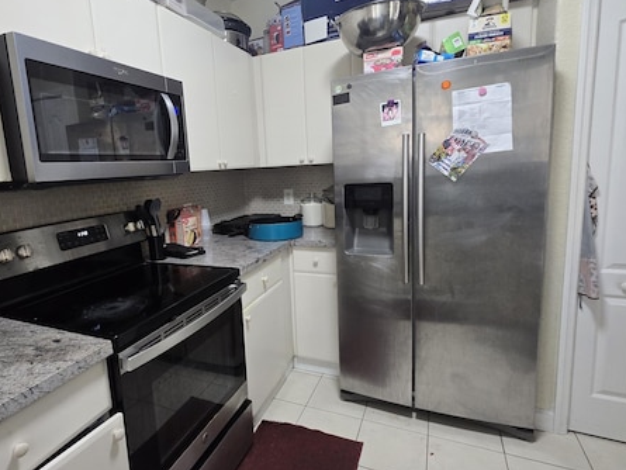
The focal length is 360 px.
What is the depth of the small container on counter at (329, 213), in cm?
237.7
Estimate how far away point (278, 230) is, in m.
2.11
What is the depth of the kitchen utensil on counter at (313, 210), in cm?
240.0
